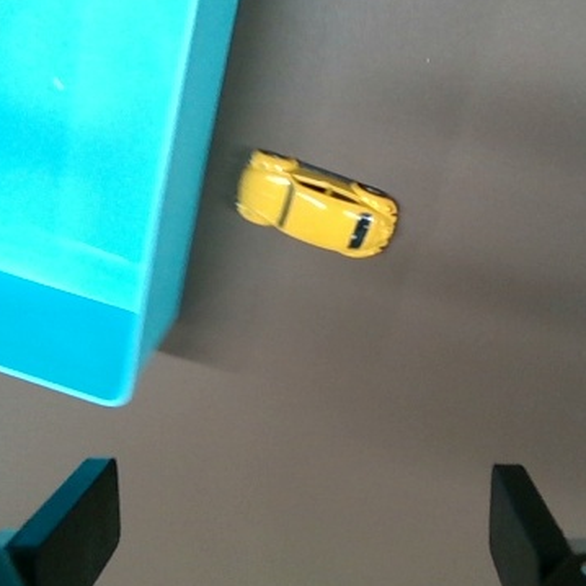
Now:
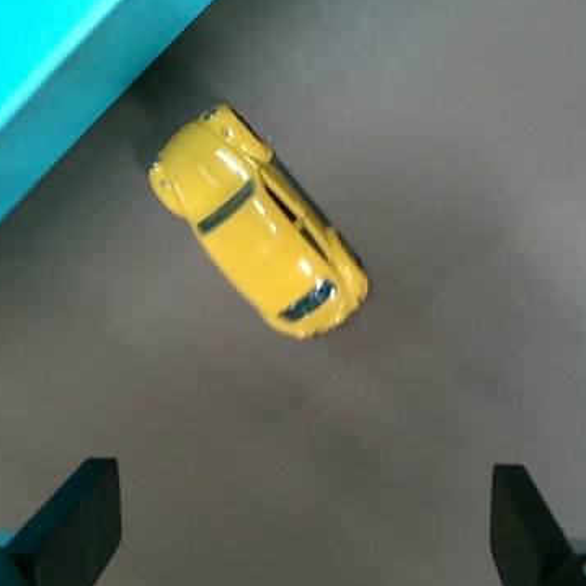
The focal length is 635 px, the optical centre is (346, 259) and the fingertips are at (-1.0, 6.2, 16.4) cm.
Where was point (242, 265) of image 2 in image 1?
[313, 232]
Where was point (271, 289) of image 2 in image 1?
[336, 236]
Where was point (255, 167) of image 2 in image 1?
[288, 175]
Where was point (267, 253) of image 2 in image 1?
[323, 218]
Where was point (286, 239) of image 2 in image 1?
[328, 204]
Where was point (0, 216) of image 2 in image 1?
[179, 277]
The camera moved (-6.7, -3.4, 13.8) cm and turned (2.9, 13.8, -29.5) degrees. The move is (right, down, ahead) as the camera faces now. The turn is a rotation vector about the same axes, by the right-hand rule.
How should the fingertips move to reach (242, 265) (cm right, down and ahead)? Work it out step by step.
In image 1: (313, 232)
Lens distortion: small
With the camera's turn undone = (313, 232) rotated by (-2.9, -13.8, 29.5) degrees = (172, 210)
Shift in x = 172 - 242 = -70 px
Pixels from centre = 172 - 346 = -174 px
Depth = (focal length × move right - pixels from centre × move ahead) / shift = (635 × (-6.7) - (-174) × 13.8) / (-70) = (-4254.5 - (-2401.2)) / (-70) = -1853.3 / (-70) = 26.5 cm
Right of the camera = (x - centre x) × depth / focal length = (242 - 346) × 26.5 / 635 = -4.3 cm
Down from the camera = (y - centre y) × depth / focal length = (265 - 259) × 26.5 / 635 = 0.3 cm
From the fingertips = (right, down, depth) - fingertips = (-4.3, 0.3, 26.5) - (-1.0, 6.2, 16.4) = (-3.3, -5.9, 10.1) cm
Between the fingers? no
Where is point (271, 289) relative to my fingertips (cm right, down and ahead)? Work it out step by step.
In image 1: (336, 236)
Lens distortion: small
With the camera's turn undone = (336, 236) rotated by (-2.9, -13.8, 29.5) degrees = (191, 225)
Shift in x = 191 - 271 = -80 px
Pixels from centre = 191 - 346 = -155 px
Depth = (focal length × move right - pixels from centre × move ahead) / shift = (635 × (-6.7) - (-155) × 13.8) / (-80) = (-4254.5 - (-2139)) / (-80) = -2115.5 / (-80) = 26.4 cm
Right of the camera = (x - centre x) × depth / focal length = (271 - 346) × 26.4 / 635 = -3.1 cm
Down from the camera = (y - centre y) × depth / focal length = (289 - 259) × 26.4 / 635 = 1.2 cm
From the fingertips = (right, down, depth) - fingertips = (-3.1, 1.2, 26.4) - (-1.0, 6.2, 16.4) = (-2.1, -5.0, 10.0) cm
Between the fingers? no
